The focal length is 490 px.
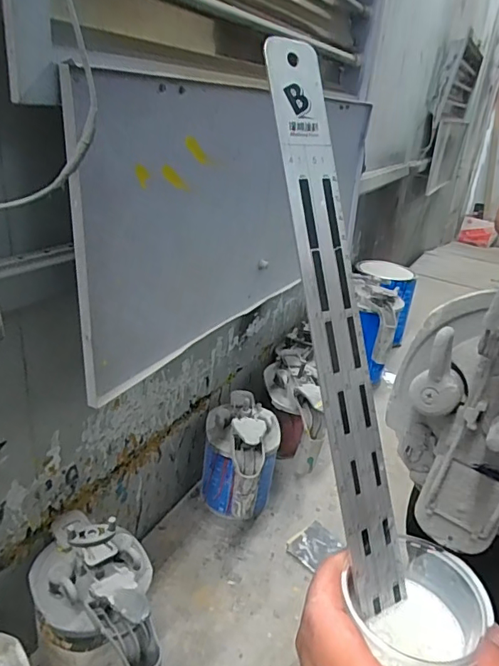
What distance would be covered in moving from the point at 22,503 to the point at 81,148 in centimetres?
35.9

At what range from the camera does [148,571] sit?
489 millimetres

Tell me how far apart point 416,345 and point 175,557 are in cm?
52.3

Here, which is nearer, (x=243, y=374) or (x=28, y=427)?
(x=28, y=427)

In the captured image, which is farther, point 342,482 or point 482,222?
point 482,222

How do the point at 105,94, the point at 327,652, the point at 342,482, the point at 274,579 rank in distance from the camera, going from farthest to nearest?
the point at 274,579
the point at 105,94
the point at 342,482
the point at 327,652

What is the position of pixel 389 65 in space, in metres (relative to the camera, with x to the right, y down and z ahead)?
(0.297, -0.566, 1.039)

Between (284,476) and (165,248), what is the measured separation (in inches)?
19.51

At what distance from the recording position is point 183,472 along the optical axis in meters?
0.727

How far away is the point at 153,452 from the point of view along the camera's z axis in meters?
0.649

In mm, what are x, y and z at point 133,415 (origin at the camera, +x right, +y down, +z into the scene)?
(-138, 99, 586)

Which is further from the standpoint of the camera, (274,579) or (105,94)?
(274,579)

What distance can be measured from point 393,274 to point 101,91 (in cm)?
101.6

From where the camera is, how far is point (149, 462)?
2.122ft

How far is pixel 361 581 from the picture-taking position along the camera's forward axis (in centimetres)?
23.8

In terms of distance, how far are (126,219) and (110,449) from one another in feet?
0.951

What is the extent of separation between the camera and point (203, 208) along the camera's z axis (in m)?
0.482

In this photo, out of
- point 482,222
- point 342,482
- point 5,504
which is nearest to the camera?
point 342,482

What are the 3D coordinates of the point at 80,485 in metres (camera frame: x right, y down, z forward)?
(-0.185, 0.167, 0.538)

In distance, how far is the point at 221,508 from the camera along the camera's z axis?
71.1 centimetres

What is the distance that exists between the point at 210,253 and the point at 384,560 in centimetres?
35.8

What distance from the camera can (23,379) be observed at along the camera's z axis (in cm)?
42.8

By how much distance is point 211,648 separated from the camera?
0.554 m
